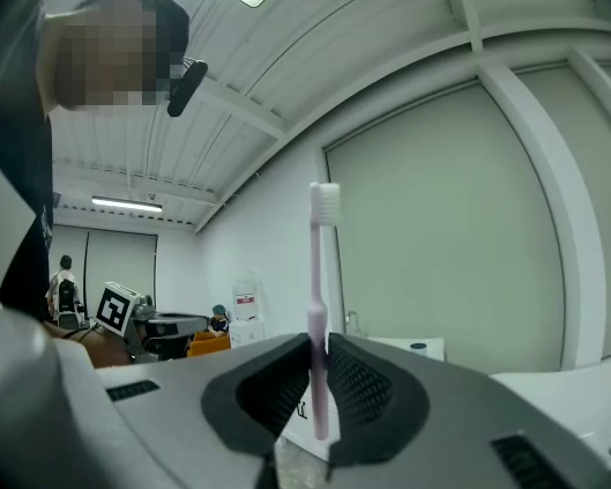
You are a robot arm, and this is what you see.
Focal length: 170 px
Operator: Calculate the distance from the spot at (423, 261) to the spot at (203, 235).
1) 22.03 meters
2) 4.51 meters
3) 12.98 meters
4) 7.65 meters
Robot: 2
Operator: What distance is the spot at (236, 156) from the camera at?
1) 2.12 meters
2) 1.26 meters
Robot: 1
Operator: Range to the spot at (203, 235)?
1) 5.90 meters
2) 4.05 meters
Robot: 2
